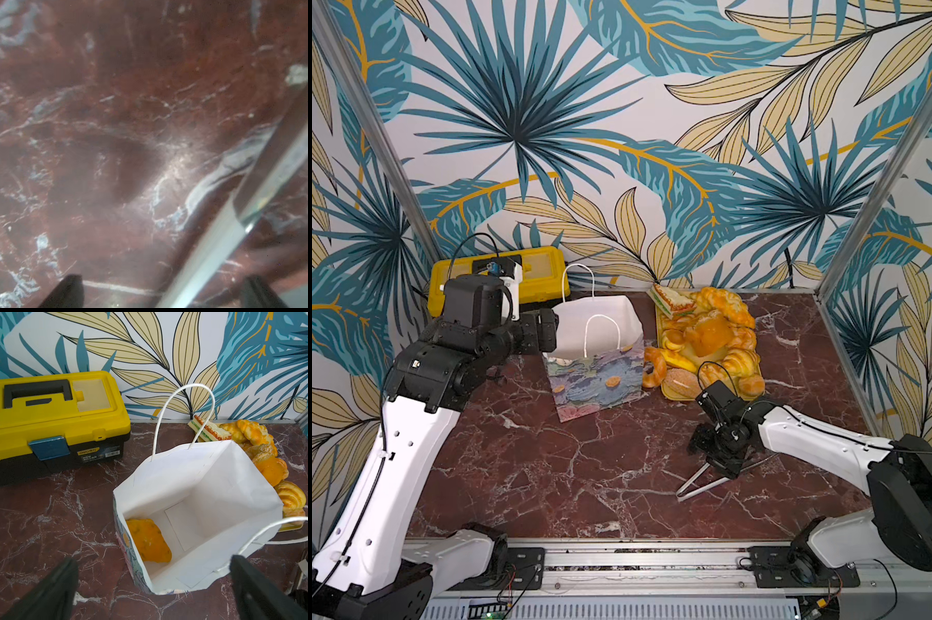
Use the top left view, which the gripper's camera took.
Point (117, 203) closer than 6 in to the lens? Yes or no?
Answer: yes
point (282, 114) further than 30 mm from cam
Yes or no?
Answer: yes
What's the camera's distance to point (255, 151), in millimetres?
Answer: about 84 mm
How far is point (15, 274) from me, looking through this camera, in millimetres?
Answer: about 170 mm
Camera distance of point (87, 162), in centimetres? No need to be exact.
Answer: about 11 cm
